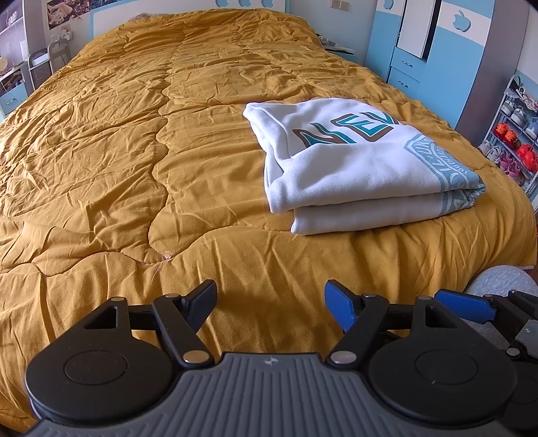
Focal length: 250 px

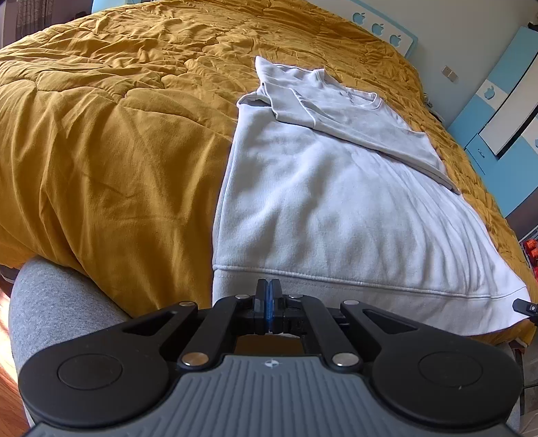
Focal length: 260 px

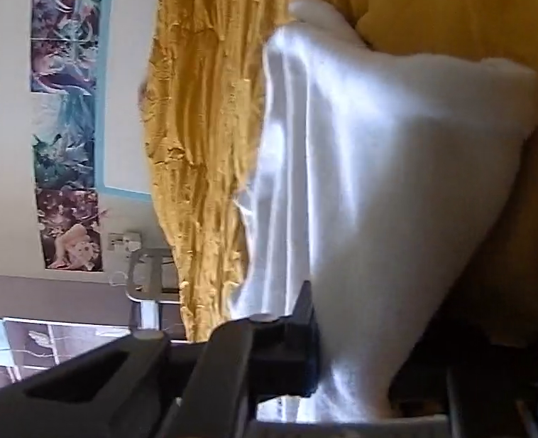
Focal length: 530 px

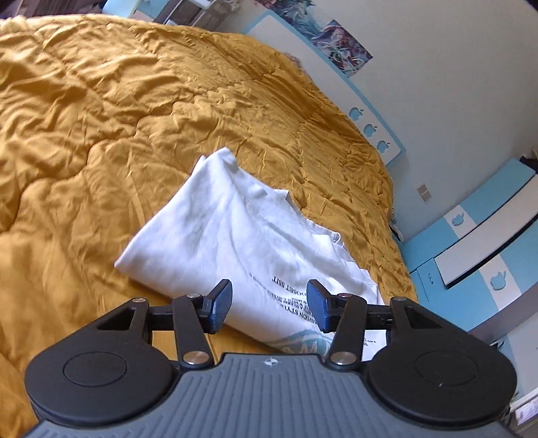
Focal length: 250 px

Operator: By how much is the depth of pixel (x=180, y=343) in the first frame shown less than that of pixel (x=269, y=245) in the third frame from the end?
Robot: 0.097 m.
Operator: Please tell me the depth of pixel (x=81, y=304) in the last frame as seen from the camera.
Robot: 0.132 m.
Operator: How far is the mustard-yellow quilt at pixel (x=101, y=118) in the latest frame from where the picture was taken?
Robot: 0.256 m.
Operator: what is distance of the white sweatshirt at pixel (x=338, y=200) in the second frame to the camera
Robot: 0.207 m.
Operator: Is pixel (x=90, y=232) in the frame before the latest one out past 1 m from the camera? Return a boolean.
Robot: True
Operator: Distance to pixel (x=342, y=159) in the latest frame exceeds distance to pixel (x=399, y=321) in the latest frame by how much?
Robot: 1.326 m.
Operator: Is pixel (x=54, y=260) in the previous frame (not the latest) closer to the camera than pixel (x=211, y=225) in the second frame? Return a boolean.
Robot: False
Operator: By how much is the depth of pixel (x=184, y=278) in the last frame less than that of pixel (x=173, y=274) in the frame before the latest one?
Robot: 1.793 m.
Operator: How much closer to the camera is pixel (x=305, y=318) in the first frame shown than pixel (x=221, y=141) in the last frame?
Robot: 0.285 m.
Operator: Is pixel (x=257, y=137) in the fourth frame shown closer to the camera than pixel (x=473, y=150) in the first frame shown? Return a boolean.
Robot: False
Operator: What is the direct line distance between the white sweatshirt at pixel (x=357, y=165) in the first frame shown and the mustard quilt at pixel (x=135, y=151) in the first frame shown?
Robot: 0.295 m.
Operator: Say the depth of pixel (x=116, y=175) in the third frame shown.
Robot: 2.010 m.
